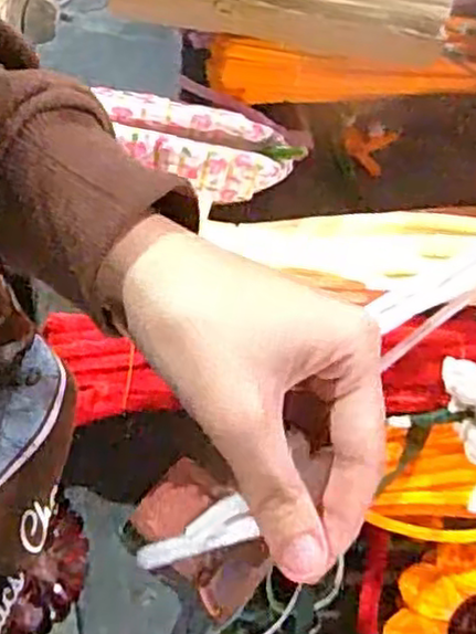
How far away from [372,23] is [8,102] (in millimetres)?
279

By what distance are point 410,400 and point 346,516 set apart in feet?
0.814

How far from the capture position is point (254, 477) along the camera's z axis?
0.813ft

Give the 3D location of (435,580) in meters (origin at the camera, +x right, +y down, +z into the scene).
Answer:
(0.117, 0.155, 0.498)

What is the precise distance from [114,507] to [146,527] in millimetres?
24

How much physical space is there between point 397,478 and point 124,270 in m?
0.293

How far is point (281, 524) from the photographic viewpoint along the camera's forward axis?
25.0cm

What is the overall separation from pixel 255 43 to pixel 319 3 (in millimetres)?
56

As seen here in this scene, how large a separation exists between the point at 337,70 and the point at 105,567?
36.1 centimetres

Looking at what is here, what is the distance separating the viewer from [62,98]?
10.08 inches

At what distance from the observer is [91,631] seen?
0.495 m

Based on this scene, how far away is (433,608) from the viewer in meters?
0.492

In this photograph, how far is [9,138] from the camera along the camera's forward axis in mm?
250

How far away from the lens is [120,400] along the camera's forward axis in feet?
1.563

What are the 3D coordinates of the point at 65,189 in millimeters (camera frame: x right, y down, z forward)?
(-57, -42, 244)

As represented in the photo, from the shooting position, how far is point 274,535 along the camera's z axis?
0.250 m

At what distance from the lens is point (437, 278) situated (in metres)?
0.483

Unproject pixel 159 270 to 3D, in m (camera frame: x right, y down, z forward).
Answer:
(-0.026, -0.016, 0.245)
